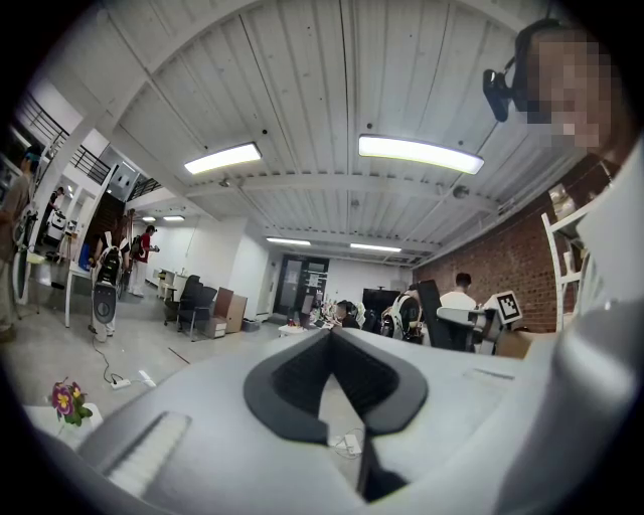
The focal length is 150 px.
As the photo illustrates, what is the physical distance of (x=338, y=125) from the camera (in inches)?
50.77

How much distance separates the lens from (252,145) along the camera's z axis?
3.933 ft

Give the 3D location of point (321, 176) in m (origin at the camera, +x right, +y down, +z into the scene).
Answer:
(-0.048, -1.126, 2.011)

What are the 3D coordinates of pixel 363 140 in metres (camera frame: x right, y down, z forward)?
(0.328, -0.973, 1.076)

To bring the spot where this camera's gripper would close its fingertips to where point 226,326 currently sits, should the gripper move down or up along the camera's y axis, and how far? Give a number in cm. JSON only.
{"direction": "down", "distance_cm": 151.9}

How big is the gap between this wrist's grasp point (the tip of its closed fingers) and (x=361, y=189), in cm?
209.9

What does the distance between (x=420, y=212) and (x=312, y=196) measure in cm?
200.4

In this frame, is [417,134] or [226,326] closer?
[417,134]

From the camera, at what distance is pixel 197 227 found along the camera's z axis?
3618 millimetres

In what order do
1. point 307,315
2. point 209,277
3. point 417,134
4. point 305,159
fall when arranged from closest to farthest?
1. point 417,134
2. point 305,159
3. point 307,315
4. point 209,277

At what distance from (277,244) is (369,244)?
9.449ft

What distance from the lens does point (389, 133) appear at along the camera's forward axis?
1.264 metres

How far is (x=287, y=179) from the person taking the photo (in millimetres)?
2080

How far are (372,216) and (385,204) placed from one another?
47.4cm

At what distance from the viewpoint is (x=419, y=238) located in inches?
136.69

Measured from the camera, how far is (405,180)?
183.8 centimetres

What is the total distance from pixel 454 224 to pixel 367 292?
116.51 inches

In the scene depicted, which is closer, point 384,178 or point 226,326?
point 384,178

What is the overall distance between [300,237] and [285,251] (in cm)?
99.9

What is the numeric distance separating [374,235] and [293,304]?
312.0 centimetres

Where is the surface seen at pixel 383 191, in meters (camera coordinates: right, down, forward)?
(0.796, -0.863, 1.879)

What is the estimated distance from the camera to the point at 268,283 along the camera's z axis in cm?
476.4

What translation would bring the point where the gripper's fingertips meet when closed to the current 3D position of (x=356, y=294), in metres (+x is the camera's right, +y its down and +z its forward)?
(0.944, 1.110, 4.280)

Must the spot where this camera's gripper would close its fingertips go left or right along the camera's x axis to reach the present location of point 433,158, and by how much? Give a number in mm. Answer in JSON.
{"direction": "right", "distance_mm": 962}

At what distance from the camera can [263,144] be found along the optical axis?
159.5 cm

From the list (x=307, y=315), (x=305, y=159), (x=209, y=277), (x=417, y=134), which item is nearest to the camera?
(x=417, y=134)
